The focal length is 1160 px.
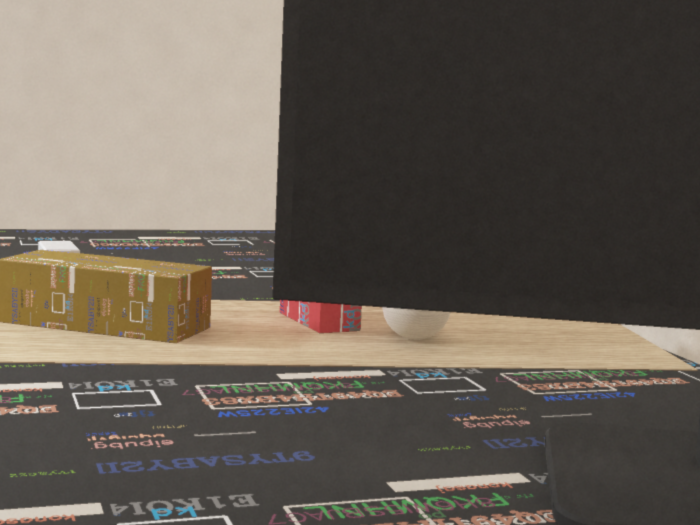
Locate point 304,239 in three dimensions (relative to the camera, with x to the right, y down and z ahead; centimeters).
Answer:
(-2.5, -1.2, 62.7)

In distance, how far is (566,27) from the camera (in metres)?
0.593

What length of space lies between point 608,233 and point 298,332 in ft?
1.338

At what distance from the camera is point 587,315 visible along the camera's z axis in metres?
0.614

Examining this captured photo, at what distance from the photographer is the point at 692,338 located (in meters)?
1.142

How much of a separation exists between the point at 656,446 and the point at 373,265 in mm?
200

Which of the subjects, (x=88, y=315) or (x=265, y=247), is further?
(x=265, y=247)

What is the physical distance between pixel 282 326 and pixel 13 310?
22.0 centimetres

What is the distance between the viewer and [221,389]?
785 millimetres

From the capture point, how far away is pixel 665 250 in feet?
1.979

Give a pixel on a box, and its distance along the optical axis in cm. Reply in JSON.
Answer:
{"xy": [105, 295], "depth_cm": 91.8}

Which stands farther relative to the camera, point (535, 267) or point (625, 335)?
point (625, 335)

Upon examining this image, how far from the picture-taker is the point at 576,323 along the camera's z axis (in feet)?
3.466

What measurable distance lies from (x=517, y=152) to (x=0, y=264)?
50.4 cm

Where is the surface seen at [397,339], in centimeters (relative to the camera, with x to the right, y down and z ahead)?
(3.9, 6.3, 95.7)

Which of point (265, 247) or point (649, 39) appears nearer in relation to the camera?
point (649, 39)

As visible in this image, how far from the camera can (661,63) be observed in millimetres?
590

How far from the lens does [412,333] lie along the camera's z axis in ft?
3.085
